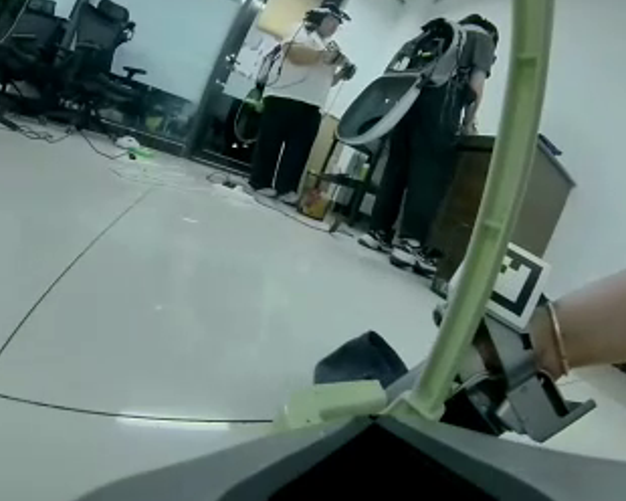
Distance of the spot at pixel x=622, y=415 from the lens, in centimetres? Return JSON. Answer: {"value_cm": 41.8}
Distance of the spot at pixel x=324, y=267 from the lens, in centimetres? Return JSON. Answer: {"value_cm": 80.5}
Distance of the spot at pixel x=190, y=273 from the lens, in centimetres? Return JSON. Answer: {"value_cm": 48.1}
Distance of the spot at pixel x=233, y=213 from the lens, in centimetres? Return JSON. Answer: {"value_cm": 109.7}
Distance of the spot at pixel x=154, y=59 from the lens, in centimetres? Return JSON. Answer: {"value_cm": 273.1}
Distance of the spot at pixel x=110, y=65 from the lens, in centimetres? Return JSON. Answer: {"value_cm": 213.6}
